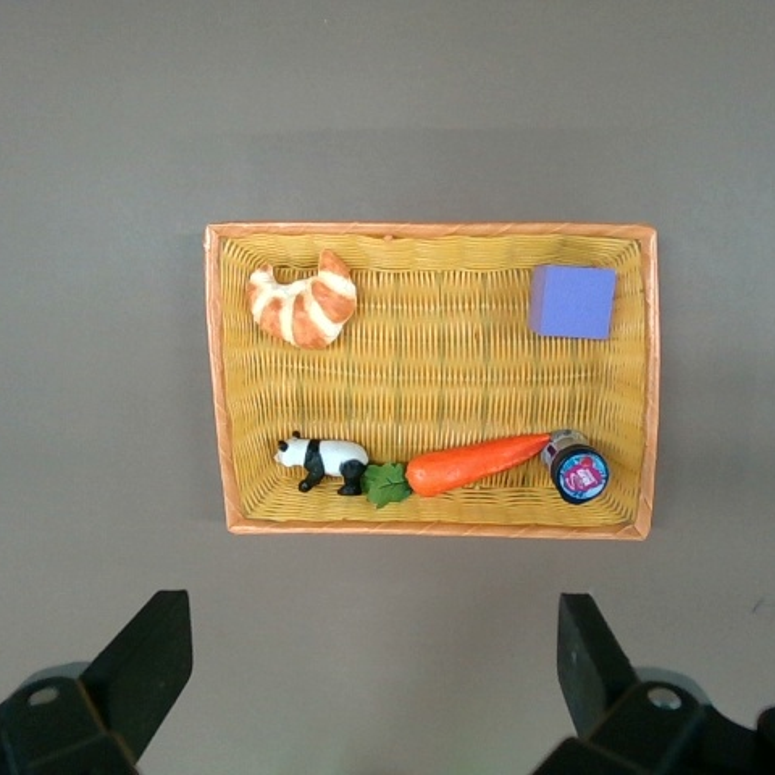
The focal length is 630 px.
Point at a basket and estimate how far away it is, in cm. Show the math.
Position in the image: (438, 364)
Endpoints: (213, 381), (657, 381)
Size in the image = 657 - 213 = 444 px
Physical size: about 39.8 cm
Distance from the camera = focal length * physical size / size in the image = 630 * 39.8 / 444 = 56.5 cm
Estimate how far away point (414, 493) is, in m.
0.619
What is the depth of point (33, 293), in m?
0.622
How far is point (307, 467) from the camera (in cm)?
60.7
